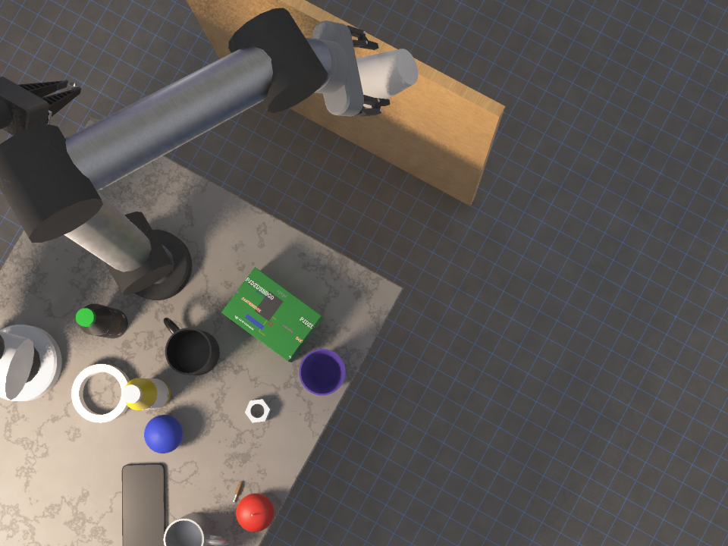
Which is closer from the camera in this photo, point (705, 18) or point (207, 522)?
point (207, 522)

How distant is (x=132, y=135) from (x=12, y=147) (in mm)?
140

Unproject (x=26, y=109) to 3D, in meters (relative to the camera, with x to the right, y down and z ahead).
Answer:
(-0.518, -0.251, 1.656)

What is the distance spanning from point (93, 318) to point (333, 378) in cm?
42.6

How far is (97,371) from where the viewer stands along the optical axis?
1.903 metres

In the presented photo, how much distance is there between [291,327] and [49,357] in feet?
1.420

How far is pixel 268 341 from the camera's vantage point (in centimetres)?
185.8

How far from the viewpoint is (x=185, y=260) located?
1.906m

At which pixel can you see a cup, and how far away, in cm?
[321, 371], 190.5 cm

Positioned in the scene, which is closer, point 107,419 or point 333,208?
point 107,419

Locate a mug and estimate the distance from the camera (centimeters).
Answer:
(192, 532), 188.4 centimeters

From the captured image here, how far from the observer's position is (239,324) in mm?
1863

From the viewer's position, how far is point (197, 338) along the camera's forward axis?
1.921 m

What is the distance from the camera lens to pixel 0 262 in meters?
2.636

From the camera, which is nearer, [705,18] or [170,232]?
[170,232]

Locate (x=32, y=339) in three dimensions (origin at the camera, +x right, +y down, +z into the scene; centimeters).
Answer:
(-58.3, 11.7, 190.2)

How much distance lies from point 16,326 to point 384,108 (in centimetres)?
80.5

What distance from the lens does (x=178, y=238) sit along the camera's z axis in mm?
1928

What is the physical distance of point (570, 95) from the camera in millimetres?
2622
